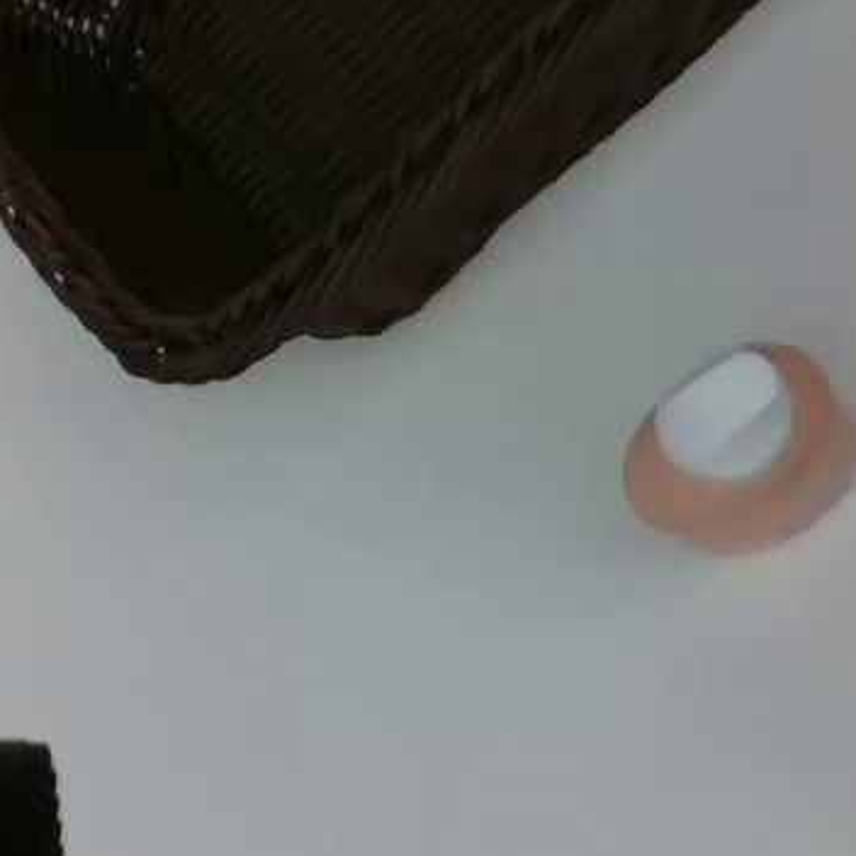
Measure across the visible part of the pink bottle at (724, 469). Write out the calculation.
Physical span ≈ 5.2 cm
Edge pixels: (648, 519), (836, 397)
Apparent span = √((836 − 648)² + (519 − 397)²) = 224 px
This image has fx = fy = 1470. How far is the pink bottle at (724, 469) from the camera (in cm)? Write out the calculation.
Depth = focal length × physical span / apparent span = 1470 × 5.2 / 224 = 34.1 cm
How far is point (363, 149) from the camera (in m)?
0.478
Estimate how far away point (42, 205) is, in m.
0.402
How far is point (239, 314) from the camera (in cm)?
36.8
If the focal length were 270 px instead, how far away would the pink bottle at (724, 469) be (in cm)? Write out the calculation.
Depth = focal length × physical span / apparent span = 270 × 5.2 / 224 = 6.3 cm
